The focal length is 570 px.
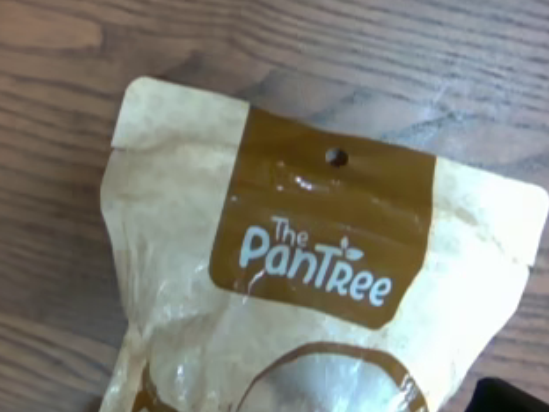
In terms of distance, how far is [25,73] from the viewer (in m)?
0.212

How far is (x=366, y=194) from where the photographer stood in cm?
19.7

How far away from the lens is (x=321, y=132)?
0.206m

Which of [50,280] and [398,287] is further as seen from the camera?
[50,280]

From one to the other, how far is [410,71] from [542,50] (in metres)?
0.045

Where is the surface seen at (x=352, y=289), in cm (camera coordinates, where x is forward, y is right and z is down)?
(19.2, 2.5, 2.7)

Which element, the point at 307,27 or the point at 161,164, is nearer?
the point at 161,164

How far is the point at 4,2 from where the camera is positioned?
0.208 m

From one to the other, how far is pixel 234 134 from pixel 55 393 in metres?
0.133

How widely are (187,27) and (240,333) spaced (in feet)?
0.371

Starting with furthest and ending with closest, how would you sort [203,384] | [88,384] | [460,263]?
1. [88,384]
2. [460,263]
3. [203,384]

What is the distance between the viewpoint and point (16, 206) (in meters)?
0.219

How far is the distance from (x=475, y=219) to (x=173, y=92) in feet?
0.378

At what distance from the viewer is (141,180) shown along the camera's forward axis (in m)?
0.189

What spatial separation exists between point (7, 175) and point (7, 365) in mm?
80

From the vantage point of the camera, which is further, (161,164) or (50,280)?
(50,280)

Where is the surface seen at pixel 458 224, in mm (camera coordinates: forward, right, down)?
(208, 62, 6)

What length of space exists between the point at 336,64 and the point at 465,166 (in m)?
0.059

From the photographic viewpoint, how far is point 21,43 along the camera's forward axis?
0.210 metres

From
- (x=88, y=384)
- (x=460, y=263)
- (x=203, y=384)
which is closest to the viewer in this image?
(x=203, y=384)

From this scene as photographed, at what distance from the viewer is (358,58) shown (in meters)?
0.214

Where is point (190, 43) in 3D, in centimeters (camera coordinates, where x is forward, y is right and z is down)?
(21.2, -3.2, -6.1)

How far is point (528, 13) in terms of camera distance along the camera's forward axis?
21.3 cm
